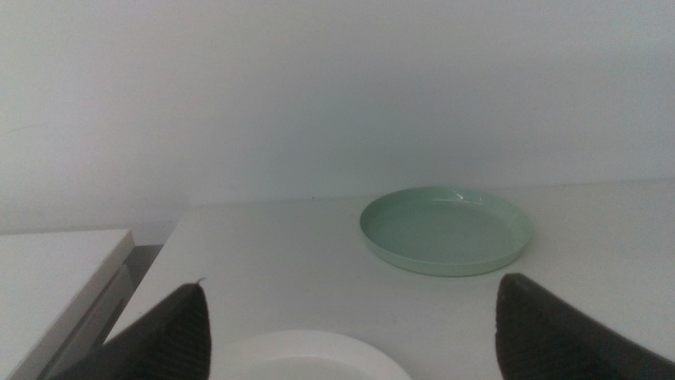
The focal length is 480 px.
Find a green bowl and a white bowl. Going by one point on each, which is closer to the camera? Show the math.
Green bowl: at (445, 229), depth: about 55.1 cm
White bowl: at (306, 362), depth: about 36.3 cm
Compare the depths: 36.3 < 55.1
Answer: white bowl
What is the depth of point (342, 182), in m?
0.65
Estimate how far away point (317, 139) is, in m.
0.62
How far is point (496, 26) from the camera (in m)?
0.57
